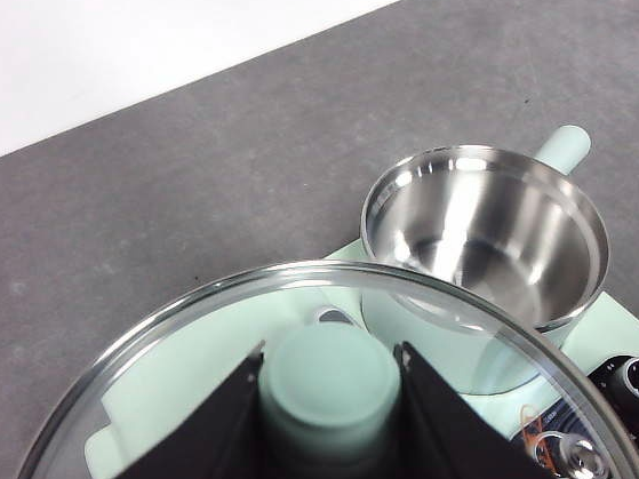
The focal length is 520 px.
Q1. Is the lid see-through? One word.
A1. Yes

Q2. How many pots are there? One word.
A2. One

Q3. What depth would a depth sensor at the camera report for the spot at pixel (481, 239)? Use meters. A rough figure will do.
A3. 0.40 m.

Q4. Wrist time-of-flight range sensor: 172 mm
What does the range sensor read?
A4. The range sensor reads 172 mm.

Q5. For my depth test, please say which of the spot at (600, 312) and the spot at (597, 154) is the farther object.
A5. The spot at (597, 154).

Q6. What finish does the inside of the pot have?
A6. The inside of the pot is shiny, reflective metal.

